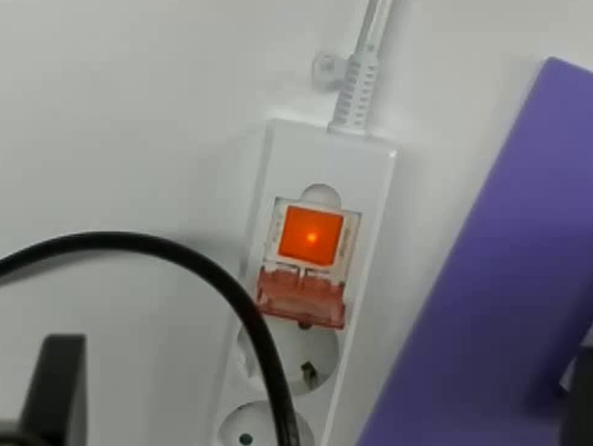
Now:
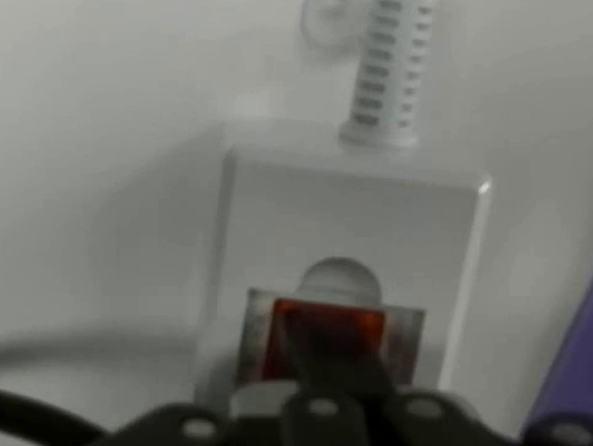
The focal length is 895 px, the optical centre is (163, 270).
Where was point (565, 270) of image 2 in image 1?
[443, 217]
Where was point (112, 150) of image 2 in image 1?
[203, 131]
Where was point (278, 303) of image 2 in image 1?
[289, 207]
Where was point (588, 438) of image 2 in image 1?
on the gripper
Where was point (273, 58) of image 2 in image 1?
[294, 88]
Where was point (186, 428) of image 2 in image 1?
on the gripper
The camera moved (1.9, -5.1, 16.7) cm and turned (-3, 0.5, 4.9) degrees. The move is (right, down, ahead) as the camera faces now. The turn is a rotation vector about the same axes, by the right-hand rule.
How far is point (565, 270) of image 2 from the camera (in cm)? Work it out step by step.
In image 1: (443, 217)
Lens distortion: small
With the camera's turn undone = (443, 217) rotated by (3, -0.5, -4.9) degrees = (428, 147)
Disparity in x = 428 - 565 = -137 px
Pixels from centre = 428 - 163 = 265 px
Depth = (focal length * move right - pixels from centre * move ahead) / disparity = (895 * 1.9 - 265 * 16.7) / (-137) = (1700.5 - 4425.5) / (-137) = -2725 / (-137) = 19.9 cm
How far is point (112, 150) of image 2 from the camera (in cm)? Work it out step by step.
In image 1: (203, 131)
Lens distortion: small
With the camera's turn undone = (203, 131) rotated by (3, -0.5, -4.9) degrees = (181, 80)
Disparity in y = 80 - 150 = -70 px
Pixels from centre = 80 - 270 = -190 px
Depth = (focal length * move down - pixels from centre * move ahead) / disparity = (895 * (-5.1) - (-190) * 16.7) / (-70) = (-4564.5 - (-3173)) / (-70) = -1391.5 / (-70) = 19.9 cm
